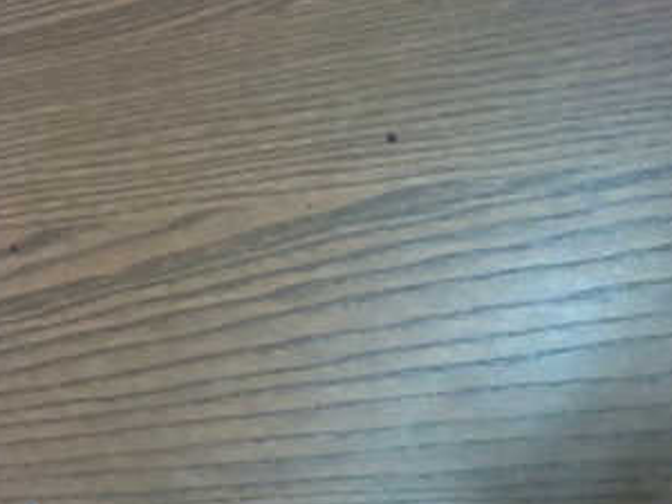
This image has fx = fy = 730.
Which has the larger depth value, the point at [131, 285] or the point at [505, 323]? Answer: The point at [131, 285]
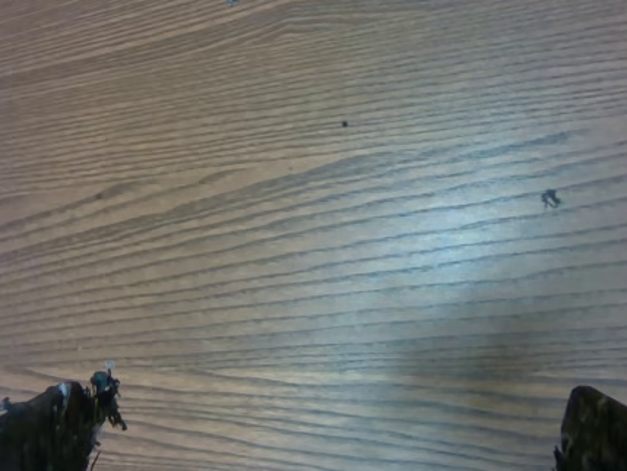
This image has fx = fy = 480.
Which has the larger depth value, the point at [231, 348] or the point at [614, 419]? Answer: The point at [231, 348]
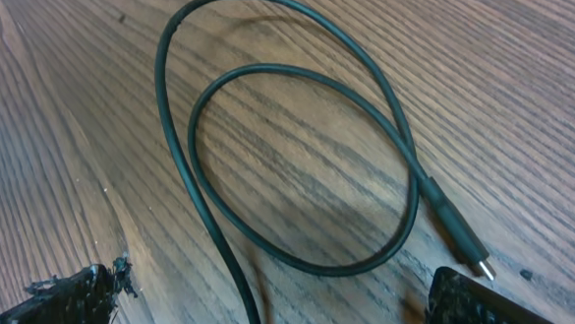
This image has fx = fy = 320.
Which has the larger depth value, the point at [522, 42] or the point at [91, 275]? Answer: The point at [522, 42]
